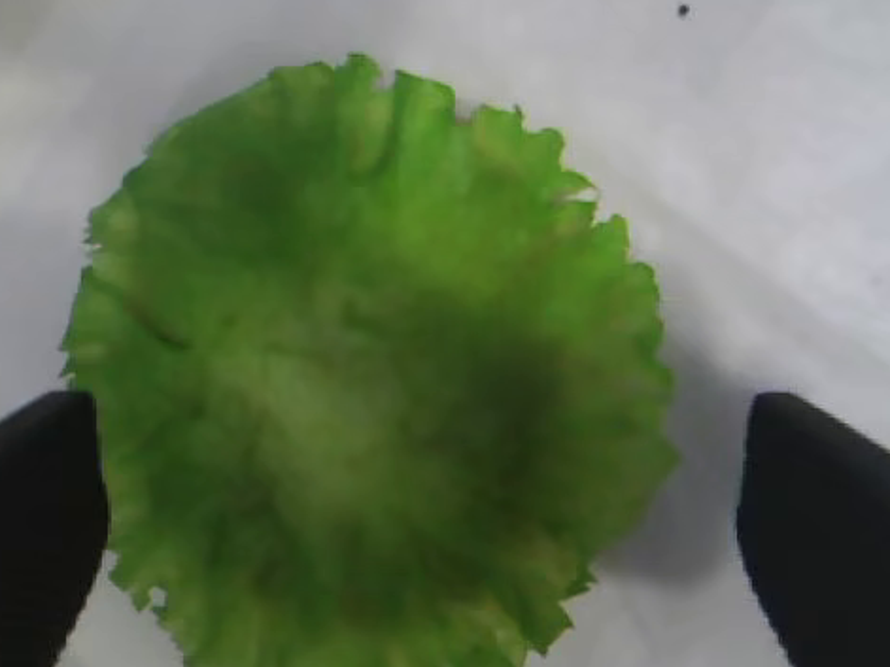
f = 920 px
### Along the direction of approach, how far does the frilly green lettuce at (369, 393) lie ahead of the tips?
43 millimeters

### State whether the frilly green lettuce at (369, 393) appears left or right of the gripper.
Left

